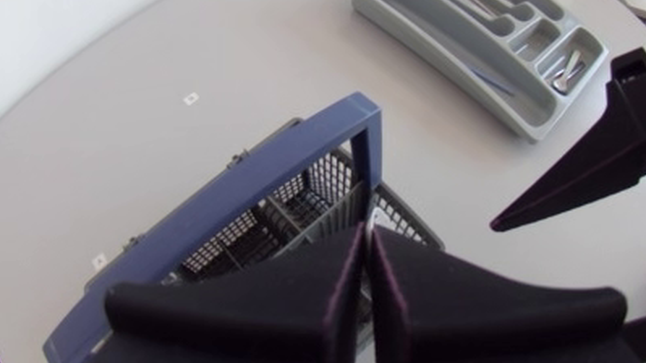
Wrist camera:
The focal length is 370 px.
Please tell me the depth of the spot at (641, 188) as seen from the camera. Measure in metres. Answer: 0.355
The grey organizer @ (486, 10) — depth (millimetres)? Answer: 503
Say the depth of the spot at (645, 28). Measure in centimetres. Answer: 51.0
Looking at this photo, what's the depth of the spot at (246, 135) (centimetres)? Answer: 41.9
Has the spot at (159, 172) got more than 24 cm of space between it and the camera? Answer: Yes.
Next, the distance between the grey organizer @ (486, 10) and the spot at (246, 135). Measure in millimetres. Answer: 422
